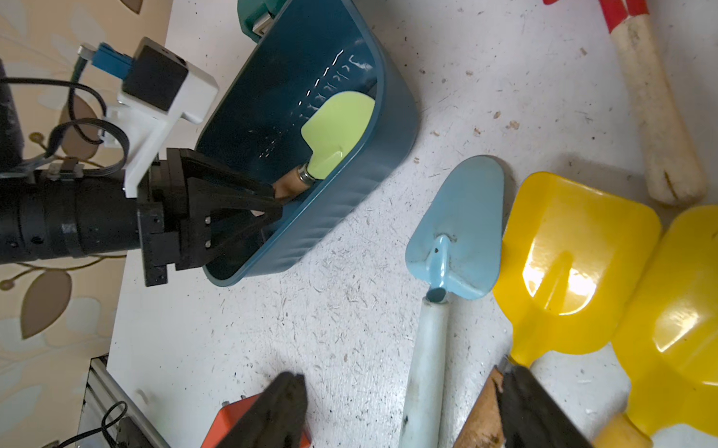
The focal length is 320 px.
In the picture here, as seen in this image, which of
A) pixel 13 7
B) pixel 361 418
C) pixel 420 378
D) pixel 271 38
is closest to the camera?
pixel 420 378

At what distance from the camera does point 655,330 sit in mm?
140

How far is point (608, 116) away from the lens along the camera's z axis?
0.166 metres

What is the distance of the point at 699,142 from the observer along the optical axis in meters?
0.139

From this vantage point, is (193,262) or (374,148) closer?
(374,148)

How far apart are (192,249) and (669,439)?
12.04 inches

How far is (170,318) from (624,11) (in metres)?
0.589

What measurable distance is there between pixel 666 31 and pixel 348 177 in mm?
197

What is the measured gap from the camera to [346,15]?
26.6 cm

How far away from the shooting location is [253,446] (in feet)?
0.236

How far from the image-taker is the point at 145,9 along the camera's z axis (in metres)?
0.694

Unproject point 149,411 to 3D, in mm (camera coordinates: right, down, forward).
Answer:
(-299, 252, 519)

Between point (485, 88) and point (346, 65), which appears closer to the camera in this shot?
point (485, 88)

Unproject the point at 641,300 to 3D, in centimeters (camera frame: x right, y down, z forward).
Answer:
(13.5, 3.4, 14.1)

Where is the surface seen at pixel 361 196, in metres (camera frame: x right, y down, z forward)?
(0.004, -0.022, 0.264)

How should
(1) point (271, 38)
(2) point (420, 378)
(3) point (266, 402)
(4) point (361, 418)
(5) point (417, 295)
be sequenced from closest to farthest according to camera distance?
(3) point (266, 402) → (2) point (420, 378) → (5) point (417, 295) → (4) point (361, 418) → (1) point (271, 38)

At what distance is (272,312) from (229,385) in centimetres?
10.7

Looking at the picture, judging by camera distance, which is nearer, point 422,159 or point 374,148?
point 374,148

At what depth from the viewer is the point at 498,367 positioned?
18.7cm

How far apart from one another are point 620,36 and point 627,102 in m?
0.035

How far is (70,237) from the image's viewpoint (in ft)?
0.768

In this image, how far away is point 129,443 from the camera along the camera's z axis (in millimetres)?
516

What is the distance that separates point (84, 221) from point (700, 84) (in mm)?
369
